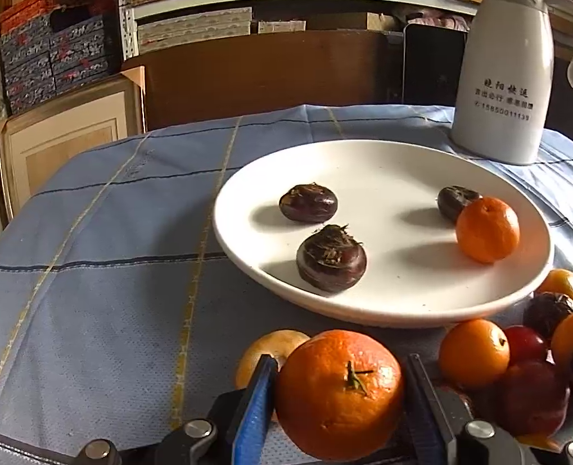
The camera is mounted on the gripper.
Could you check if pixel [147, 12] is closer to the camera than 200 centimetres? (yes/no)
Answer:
yes
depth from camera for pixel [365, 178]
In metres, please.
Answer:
0.337 metres from the camera.
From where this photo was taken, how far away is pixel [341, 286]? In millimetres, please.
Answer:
Roughly 194 millimetres.
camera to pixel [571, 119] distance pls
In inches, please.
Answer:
I'd estimate 41.6 inches.
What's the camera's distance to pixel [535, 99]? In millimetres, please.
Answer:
About 349 millimetres.
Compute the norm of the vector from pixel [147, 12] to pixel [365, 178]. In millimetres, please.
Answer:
Best guess: 1071 millimetres.
